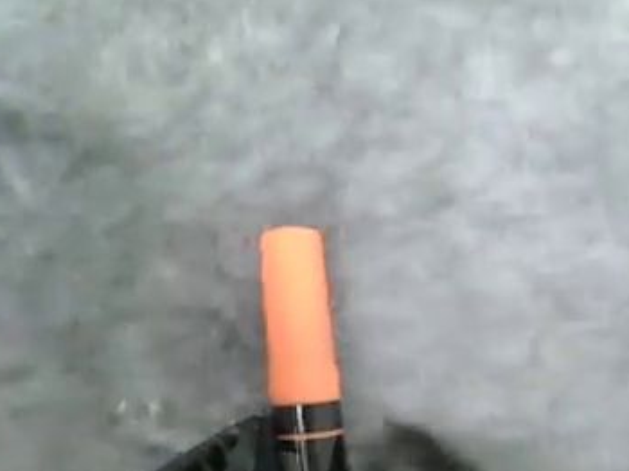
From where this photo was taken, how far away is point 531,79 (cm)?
12.9
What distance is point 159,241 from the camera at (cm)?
12.4
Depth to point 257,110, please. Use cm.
12.9
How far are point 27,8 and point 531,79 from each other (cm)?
7.9
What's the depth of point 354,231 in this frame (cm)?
12.5
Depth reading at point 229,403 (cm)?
11.9
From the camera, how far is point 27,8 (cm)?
13.2
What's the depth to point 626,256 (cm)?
12.4
